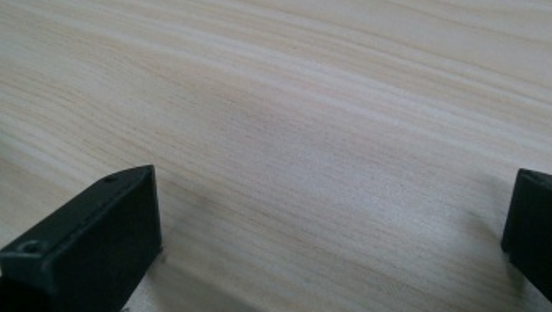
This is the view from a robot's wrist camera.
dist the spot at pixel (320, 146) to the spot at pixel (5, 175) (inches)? 3.9 inches.
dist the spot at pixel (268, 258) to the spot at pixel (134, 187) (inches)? 1.7 inches.
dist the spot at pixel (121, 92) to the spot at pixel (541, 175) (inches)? 5.0 inches.
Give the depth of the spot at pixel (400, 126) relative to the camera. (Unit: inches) 4.5 inches.
